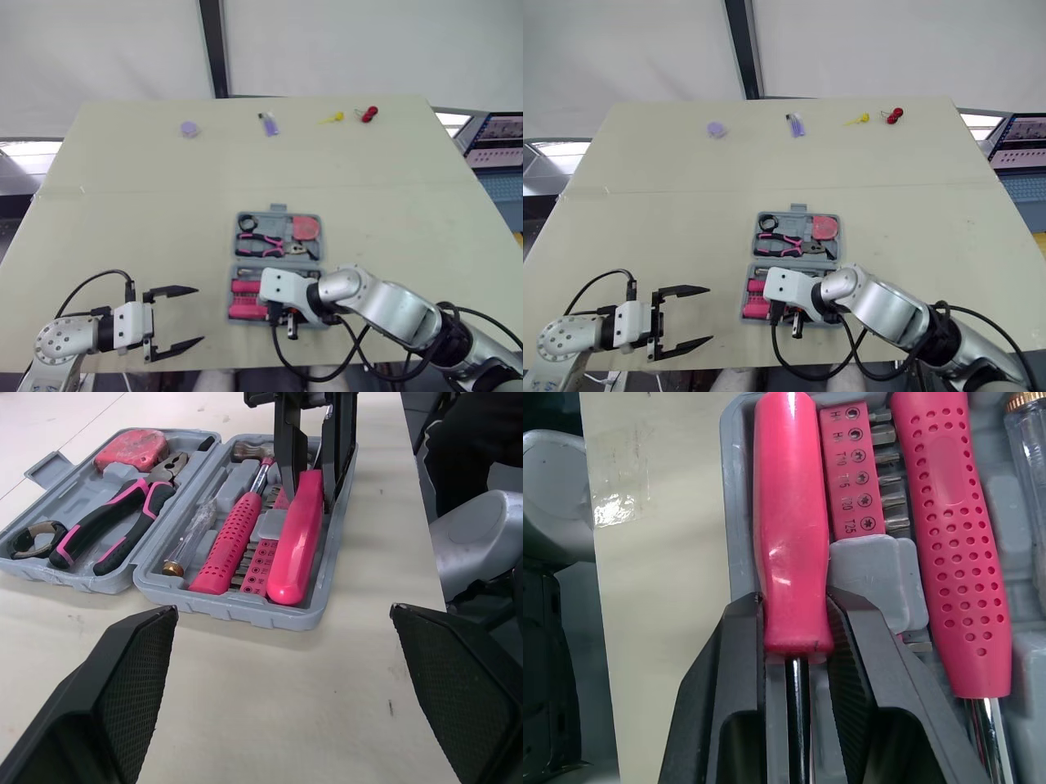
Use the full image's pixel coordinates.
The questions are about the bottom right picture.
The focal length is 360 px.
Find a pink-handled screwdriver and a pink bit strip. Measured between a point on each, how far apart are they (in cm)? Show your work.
Pink-handled screwdriver: pixel (793, 532), depth ≈ 9.3 cm
Pink bit strip: pixel (859, 469), depth ≈ 11.8 cm
Offset in the image plane ≈ 3.4 cm
Depth offset = 11.8 - 9.3 = 2.5 cm
Total distance = sqrt(offset in the image plane^2 + depth offset^2) = sqrt(3.4^2 + 2.5^2) = 4.2 cm
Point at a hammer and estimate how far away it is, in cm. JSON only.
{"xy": [941, 514], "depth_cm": 10.9}
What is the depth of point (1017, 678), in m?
0.103
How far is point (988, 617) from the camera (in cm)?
10.3
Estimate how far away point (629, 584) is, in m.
0.147
